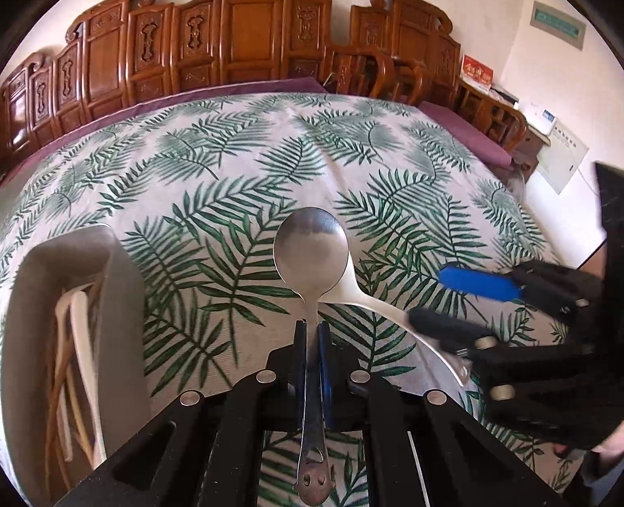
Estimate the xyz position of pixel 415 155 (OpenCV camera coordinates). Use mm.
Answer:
(157, -151, 332)

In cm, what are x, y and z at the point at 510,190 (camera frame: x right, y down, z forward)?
(127.5, -43.1, 116.7)

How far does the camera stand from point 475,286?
0.444 ft

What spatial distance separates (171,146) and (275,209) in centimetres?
20.5

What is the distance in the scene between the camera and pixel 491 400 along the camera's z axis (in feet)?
0.221

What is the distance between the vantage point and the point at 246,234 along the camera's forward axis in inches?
7.65

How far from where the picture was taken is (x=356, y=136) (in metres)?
0.338

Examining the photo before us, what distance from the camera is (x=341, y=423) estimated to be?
2.41 inches

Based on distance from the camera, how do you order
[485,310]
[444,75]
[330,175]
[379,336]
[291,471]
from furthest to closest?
[444,75], [330,175], [485,310], [379,336], [291,471]

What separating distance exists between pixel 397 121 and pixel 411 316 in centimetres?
43.5

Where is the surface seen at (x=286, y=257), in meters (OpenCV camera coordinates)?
(-0.014, 0.002, 0.135)

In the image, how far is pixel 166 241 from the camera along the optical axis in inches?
7.11

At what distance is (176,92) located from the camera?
2.586ft

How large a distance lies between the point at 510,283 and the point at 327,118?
1.207ft

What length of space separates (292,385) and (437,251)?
0.632ft

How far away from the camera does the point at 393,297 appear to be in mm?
177

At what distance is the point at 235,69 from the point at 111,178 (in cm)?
90.9

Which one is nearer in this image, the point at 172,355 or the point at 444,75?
the point at 172,355

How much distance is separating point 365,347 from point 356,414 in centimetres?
9.2

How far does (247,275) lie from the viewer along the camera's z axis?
174 millimetres

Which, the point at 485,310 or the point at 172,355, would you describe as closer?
the point at 172,355

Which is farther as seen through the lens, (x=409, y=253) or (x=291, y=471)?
(x=409, y=253)

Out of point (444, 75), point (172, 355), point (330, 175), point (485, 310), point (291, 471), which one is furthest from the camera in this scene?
point (444, 75)
